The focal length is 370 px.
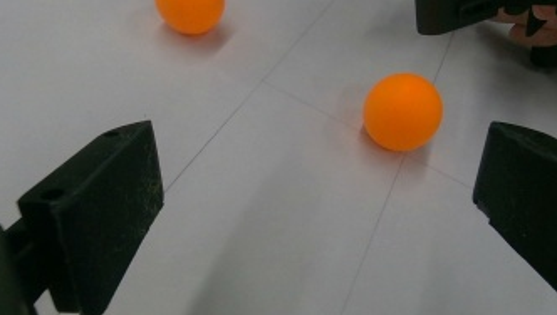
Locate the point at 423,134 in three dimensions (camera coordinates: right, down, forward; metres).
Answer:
(0.072, -0.011, 0.178)

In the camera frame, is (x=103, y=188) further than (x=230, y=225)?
No

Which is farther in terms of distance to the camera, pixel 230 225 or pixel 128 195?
pixel 230 225

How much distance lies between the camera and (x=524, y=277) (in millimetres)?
166

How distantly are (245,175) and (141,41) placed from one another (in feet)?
0.358

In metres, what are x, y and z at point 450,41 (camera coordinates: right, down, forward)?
(0.133, -0.090, 0.277)

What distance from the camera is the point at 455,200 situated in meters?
0.188

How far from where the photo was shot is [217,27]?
0.782ft

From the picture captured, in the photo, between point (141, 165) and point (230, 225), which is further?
point (230, 225)

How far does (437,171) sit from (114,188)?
0.562 feet

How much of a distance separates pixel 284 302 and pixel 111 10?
0.201m

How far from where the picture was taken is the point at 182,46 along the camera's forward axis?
0.731 feet

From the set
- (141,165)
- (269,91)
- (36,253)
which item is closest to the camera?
(36,253)

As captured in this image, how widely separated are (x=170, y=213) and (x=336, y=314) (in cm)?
8.2

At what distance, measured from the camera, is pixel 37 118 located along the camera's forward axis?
0.176m

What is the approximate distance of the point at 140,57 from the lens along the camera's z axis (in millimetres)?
211

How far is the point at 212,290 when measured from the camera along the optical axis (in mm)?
143

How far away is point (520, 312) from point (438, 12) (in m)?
0.151

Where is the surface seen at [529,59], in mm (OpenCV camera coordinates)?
(199, -78, 280)

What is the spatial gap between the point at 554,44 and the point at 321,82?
0.579 ft

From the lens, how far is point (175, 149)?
17.9 centimetres

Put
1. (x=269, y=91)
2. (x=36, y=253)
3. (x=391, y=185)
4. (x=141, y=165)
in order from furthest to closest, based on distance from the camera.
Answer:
(x=269, y=91) > (x=391, y=185) > (x=141, y=165) > (x=36, y=253)

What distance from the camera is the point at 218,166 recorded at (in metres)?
0.177
